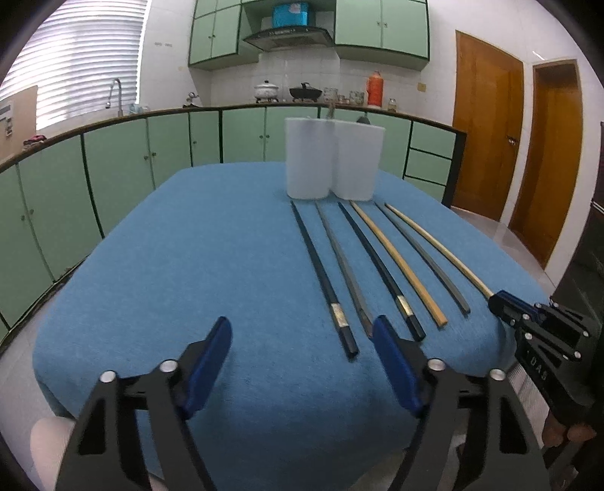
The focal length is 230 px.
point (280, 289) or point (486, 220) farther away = point (486, 220)
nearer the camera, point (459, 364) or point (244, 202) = point (459, 364)
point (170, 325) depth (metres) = 0.135
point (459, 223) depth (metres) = 0.322
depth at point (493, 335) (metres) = 0.134
